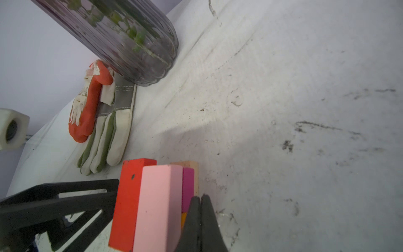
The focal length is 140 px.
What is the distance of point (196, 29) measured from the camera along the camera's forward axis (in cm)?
20.3

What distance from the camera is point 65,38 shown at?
0.987ft

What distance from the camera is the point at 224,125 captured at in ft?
0.446

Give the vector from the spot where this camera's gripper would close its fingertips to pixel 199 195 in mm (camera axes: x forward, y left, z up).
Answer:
(34, -2, -12)

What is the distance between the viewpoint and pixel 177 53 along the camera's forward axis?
8.20 inches

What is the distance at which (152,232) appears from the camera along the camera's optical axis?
0.090m

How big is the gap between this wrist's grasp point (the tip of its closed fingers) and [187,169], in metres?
0.024

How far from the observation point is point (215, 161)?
13.0cm

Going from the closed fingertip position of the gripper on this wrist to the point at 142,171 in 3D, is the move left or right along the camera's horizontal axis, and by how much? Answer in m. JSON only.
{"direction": "left", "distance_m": 0.043}

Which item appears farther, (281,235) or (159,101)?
(159,101)

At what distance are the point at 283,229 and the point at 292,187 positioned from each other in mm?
25

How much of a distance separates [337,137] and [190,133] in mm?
117

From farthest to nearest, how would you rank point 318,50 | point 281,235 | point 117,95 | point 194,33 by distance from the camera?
point 117,95, point 194,33, point 318,50, point 281,235

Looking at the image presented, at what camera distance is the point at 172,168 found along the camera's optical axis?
3.93 inches

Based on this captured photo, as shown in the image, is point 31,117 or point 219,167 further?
point 31,117

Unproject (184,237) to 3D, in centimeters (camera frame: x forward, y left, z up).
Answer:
(6.2, 0.6, -4.7)

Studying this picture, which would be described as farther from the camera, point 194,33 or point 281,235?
point 194,33

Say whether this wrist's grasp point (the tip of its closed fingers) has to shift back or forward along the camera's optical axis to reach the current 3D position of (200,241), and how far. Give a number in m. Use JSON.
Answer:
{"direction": "back", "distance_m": 0.033}

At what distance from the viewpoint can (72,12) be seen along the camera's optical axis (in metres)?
0.137

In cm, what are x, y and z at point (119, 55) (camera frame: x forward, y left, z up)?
(17.4, 9.8, 7.7)

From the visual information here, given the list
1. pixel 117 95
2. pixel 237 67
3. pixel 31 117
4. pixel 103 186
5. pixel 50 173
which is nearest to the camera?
pixel 237 67

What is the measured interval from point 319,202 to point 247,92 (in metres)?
0.091

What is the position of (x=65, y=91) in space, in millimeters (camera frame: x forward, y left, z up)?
(419, 394, 83)

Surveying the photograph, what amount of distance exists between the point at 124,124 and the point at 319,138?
226 millimetres

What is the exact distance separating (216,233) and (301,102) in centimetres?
10.3

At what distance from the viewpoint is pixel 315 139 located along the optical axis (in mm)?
98

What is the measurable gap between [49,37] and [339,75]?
47.5 cm
